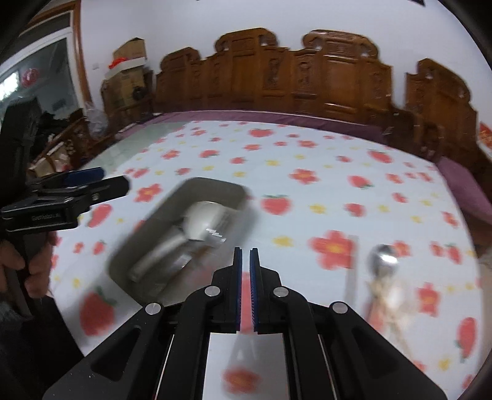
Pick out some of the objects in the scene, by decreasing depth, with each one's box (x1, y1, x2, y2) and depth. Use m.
1. clear plastic bag: [85, 102, 109, 140], 1.311 m
2. cardboard box: [106, 66, 145, 109], 1.294 m
3. carved wooden sofa: [155, 28, 427, 150], 0.882 m
4. purple seat cushion: [120, 110, 387, 144], 0.832 m
5. white ladle: [128, 201, 227, 283], 0.277 m
6. chopstick: [344, 235, 358, 307], 0.208 m
7. metal spoon: [371, 244, 398, 279], 0.195 m

